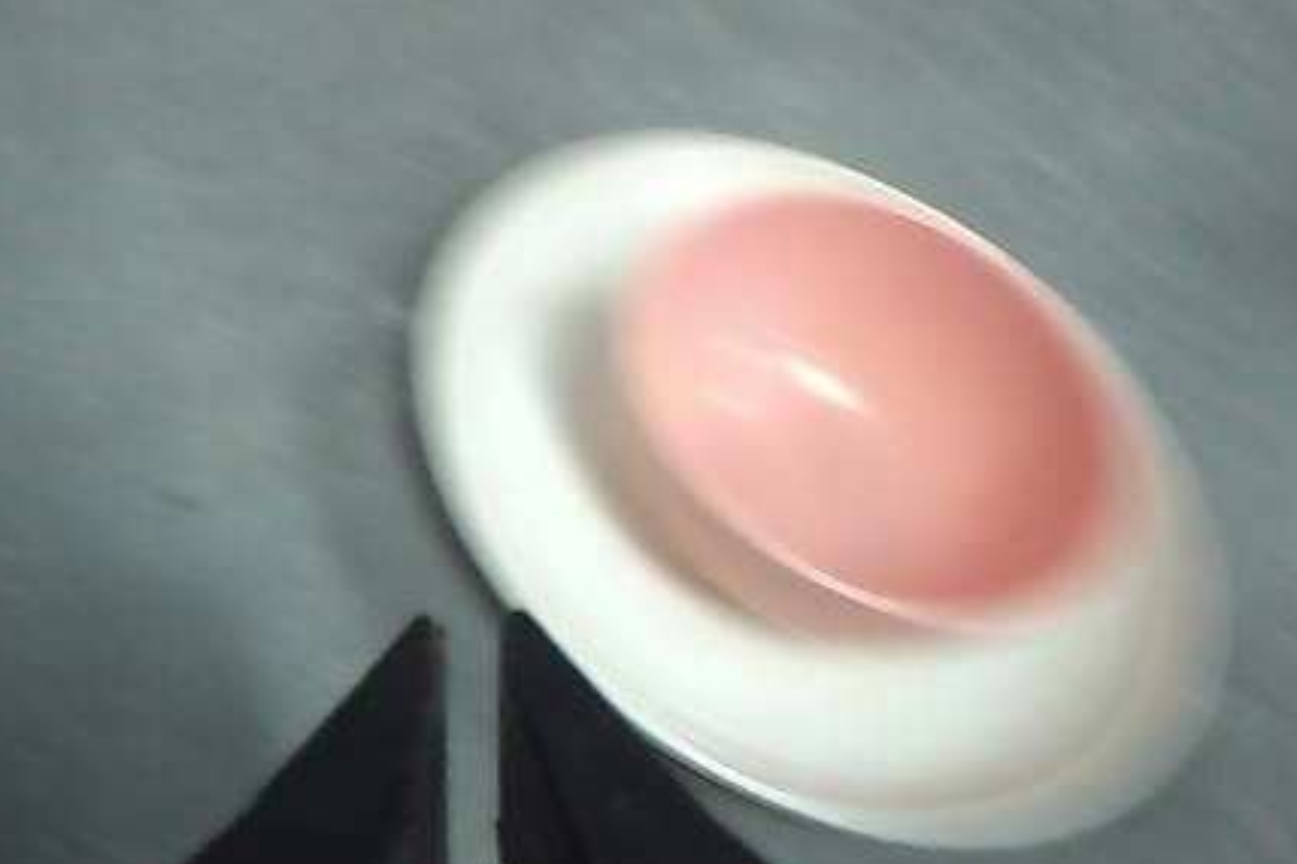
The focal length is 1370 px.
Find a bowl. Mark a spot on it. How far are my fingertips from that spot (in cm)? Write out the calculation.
Where the fingertips would meet: pixel (485, 657), depth ≈ 12.3 cm
Bowl: pixel (853, 377), depth ≈ 38.3 cm
Forward = object depth − fingertip depth = 38.3 − 12.3 = 26.0 cm
Right of the fingertips ≈ 10.5 cm
Down from the fingertips ≈ -1.5 cm
Distance = √(forward² + right² + down²) = √(26.0² + 10.5² + (-1.5)²) = 28.1 cm
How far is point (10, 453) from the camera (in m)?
0.329
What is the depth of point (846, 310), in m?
0.378
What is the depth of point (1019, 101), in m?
0.500
